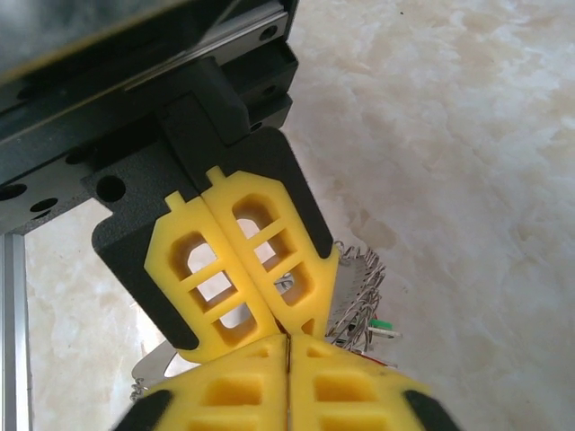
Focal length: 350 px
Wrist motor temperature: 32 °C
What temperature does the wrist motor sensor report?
The wrist motor sensor reports 32 °C.
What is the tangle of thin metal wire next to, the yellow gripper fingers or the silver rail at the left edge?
The tangle of thin metal wire is next to the yellow gripper fingers.
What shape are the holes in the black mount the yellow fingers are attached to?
Round
What's the along-axis gap between the gripper tips and the spot near (x=381, y=325) in mm? Return JSON.
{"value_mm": 118}
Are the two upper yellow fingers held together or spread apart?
The two upper yellow fingers are held together.
With respect to the gripper, is the spot near (x=381, y=325) located on the left or on the right? Return JSON.
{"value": "right"}
